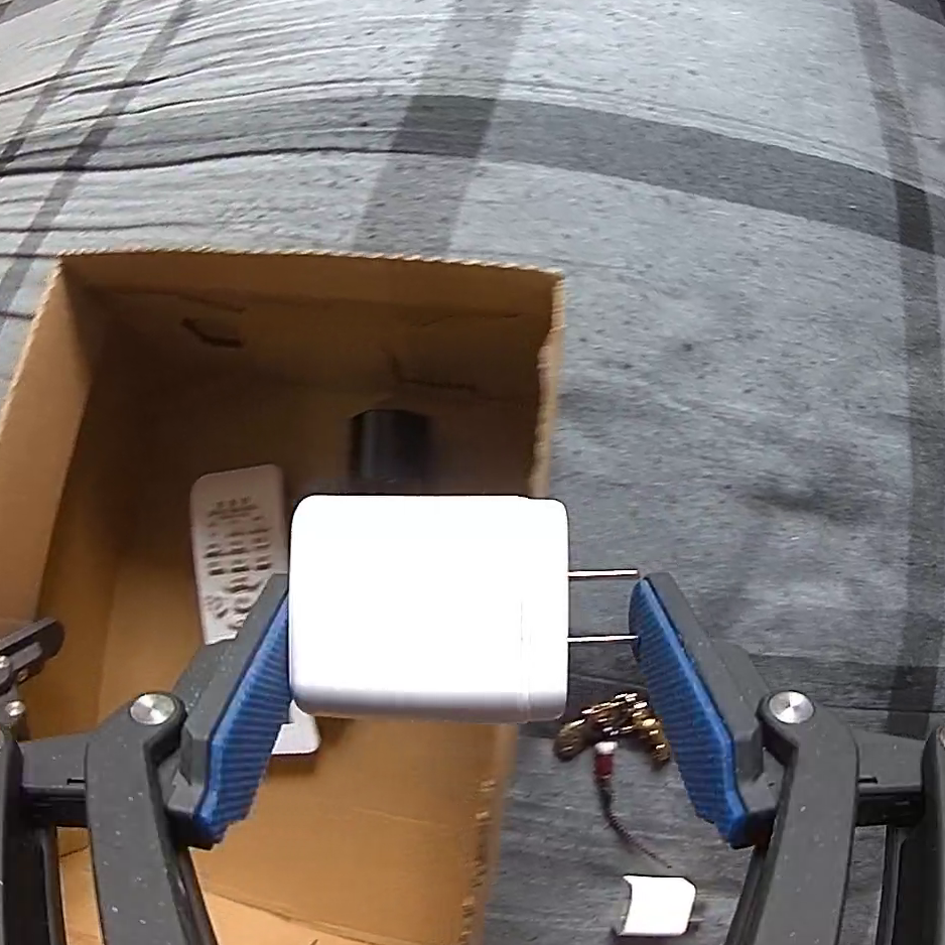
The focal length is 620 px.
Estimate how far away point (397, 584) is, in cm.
10.5
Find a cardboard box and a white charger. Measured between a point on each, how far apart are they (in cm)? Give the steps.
Cardboard box: pixel (162, 368), depth ≈ 30.5 cm
White charger: pixel (420, 604), depth ≈ 10.4 cm
Offset in the image plane ≈ 17.0 cm
Depth offset = 30.5 − 10.4 = 20.1 cm
Straight-line distance = √(offset in the image plane² + depth offset²) = √(17.0² + 20.1²) = 26.3 cm
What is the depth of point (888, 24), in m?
0.359
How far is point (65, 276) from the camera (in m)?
0.225
